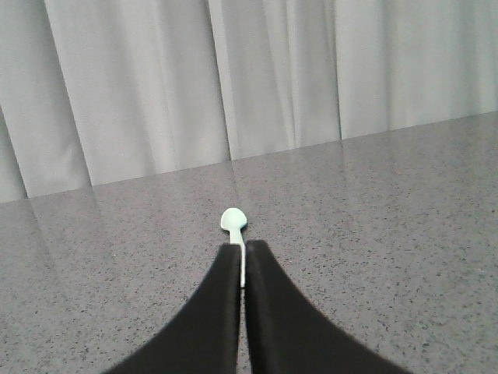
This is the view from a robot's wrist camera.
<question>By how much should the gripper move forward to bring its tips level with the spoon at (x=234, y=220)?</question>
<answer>The spoon at (x=234, y=220) is 12 inches ahead.</answer>
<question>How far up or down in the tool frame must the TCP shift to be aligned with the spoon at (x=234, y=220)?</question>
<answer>Move 6 inches down.</answer>
